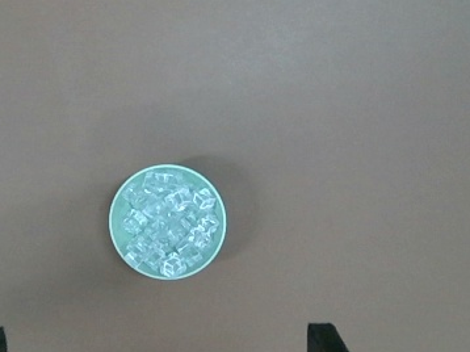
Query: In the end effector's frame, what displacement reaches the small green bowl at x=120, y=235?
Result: 69 millimetres to the left, 90 millimetres down, 420 millimetres forward
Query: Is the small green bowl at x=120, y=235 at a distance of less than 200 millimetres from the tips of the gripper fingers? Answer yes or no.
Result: No
